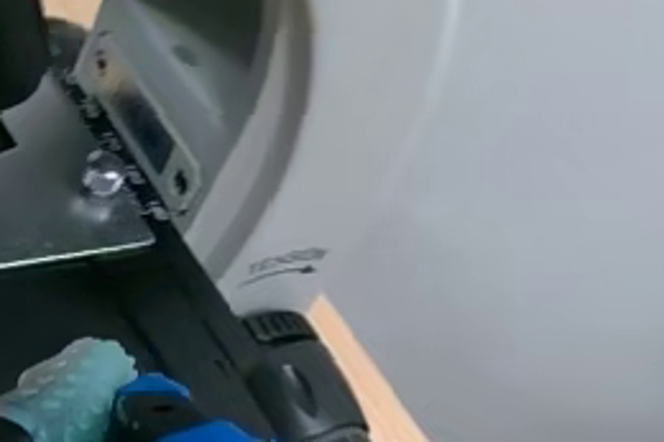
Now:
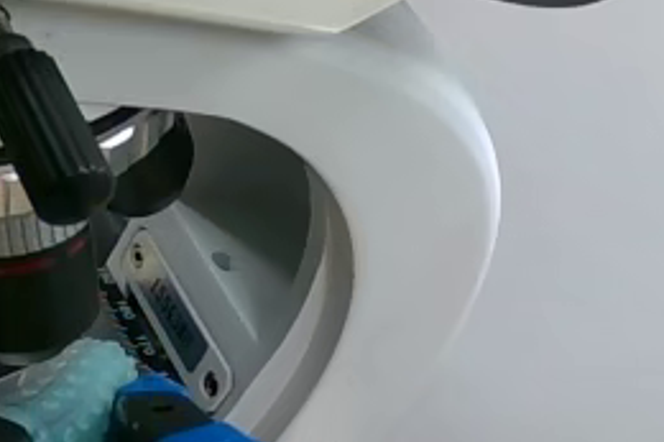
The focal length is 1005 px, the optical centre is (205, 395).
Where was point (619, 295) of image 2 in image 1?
[610, 157]
